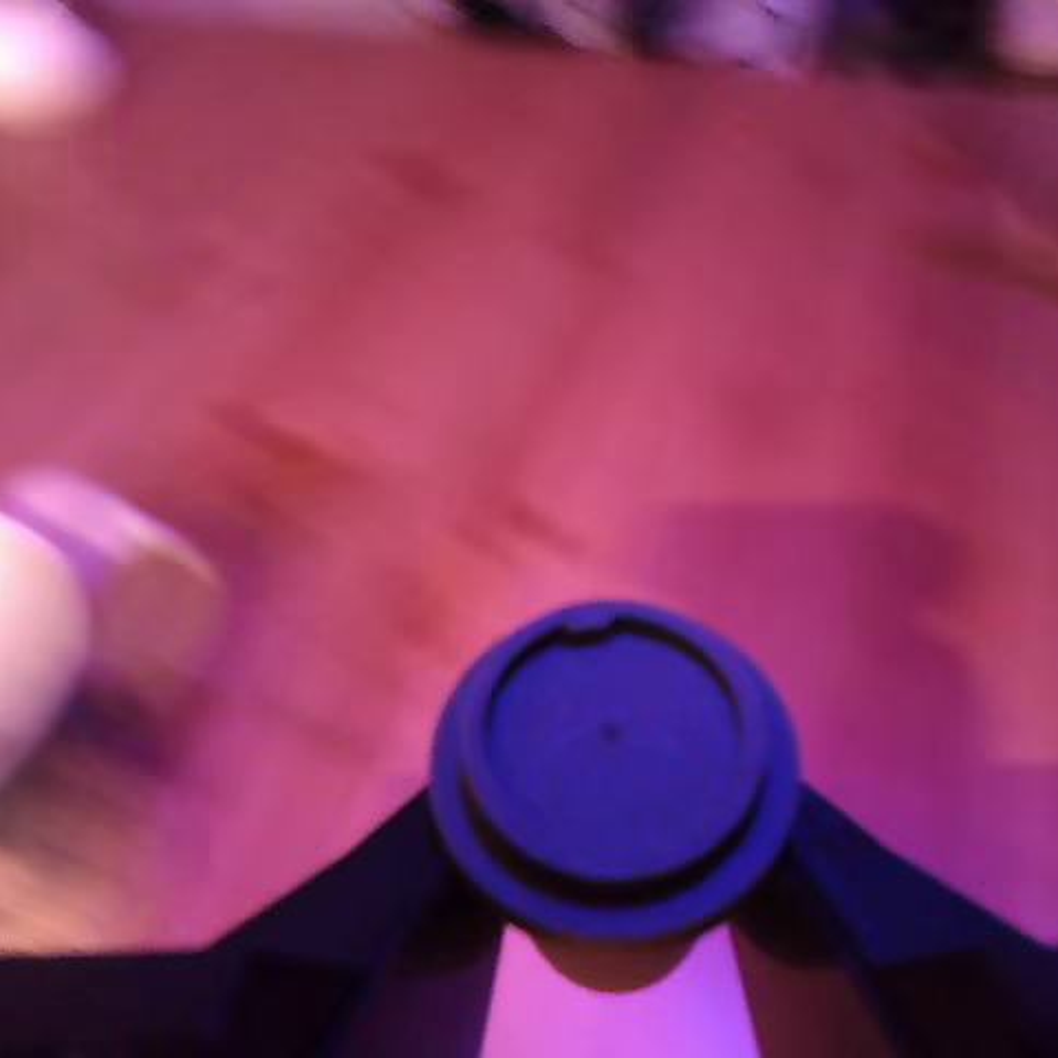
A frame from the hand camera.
Q: Judging by the image, how wide do you think the blue coffee capsule is? No need to be exact. Reply in plain English.
A: My estimate is 3 cm.
